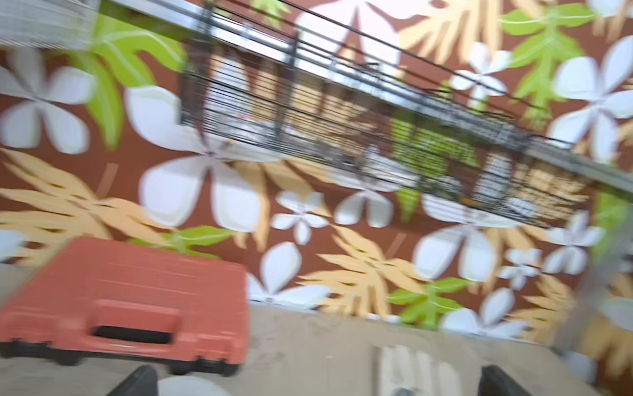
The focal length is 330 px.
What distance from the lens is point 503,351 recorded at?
675 millimetres

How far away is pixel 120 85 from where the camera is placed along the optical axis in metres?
0.459

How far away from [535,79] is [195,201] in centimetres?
61.1

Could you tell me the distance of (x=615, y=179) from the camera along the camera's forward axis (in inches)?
25.52

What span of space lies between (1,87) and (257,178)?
0.349 metres

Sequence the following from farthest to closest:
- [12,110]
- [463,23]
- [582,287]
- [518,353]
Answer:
[582,287] > [518,353] > [463,23] > [12,110]

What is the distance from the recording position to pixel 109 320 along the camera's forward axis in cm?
38.4

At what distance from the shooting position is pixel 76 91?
17.74 inches

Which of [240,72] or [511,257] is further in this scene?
[511,257]

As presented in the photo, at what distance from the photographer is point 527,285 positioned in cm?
72.9

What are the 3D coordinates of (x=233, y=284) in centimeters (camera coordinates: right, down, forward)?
(-12.5, 12.2, 49.7)

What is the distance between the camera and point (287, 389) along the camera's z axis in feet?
1.395

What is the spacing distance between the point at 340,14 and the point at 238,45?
0.154 metres

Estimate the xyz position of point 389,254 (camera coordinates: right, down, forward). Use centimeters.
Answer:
(14.1, 10.2, 63.5)

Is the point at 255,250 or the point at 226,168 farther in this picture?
the point at 255,250

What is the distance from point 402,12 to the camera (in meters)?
0.495

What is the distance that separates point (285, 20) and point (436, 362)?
22.36 inches

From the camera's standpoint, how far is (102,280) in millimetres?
415

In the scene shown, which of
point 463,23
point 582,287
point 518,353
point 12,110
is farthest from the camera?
point 582,287

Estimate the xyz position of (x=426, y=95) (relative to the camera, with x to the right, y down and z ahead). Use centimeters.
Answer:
(17.3, -15.0, 51.7)

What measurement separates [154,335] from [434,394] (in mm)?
394

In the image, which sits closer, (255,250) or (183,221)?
(183,221)

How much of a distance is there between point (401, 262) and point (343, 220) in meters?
0.151
